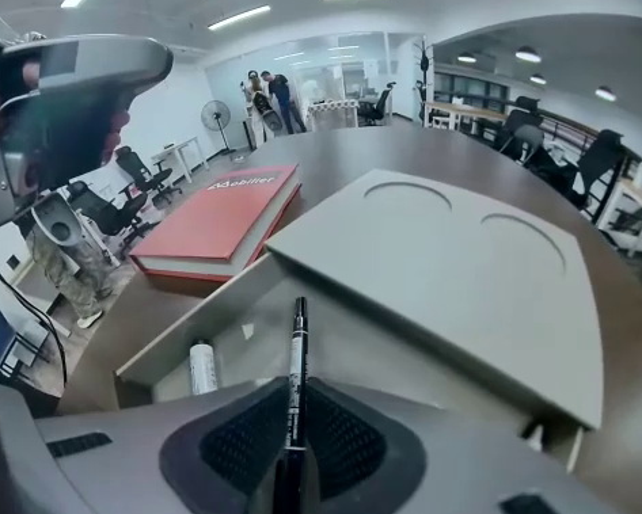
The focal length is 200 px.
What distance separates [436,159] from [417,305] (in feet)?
1.571

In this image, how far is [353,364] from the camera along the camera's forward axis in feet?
0.393

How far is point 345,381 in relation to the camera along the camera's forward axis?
11.2cm

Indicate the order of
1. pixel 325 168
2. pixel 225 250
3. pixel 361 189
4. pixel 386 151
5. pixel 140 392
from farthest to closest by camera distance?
pixel 386 151
pixel 325 168
pixel 361 189
pixel 225 250
pixel 140 392

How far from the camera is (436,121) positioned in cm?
349.0

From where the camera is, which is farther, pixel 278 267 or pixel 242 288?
pixel 278 267

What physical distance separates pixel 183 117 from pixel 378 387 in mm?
5684

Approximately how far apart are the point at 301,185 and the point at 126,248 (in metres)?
2.731

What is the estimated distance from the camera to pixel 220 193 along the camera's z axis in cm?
28.9

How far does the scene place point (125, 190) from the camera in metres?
1.729

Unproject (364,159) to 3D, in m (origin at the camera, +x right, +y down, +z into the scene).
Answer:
(0.102, -0.226, 0.460)

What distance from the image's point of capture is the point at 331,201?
0.635 feet

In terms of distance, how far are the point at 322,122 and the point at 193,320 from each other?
5.235m

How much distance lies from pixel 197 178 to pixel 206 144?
1600 mm

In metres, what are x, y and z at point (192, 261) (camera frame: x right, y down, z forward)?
(-0.129, 0.002, 0.182)

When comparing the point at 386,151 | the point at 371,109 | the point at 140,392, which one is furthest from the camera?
the point at 371,109

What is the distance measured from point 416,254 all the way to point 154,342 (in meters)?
0.184

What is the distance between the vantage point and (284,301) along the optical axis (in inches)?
6.40

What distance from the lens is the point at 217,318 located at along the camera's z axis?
137mm

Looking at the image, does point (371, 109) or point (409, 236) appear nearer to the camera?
point (409, 236)

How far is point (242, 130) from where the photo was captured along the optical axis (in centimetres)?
472.7

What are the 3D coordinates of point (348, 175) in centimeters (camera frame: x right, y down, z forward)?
(5.3, -15.6, 38.7)

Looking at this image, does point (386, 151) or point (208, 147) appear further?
point (208, 147)
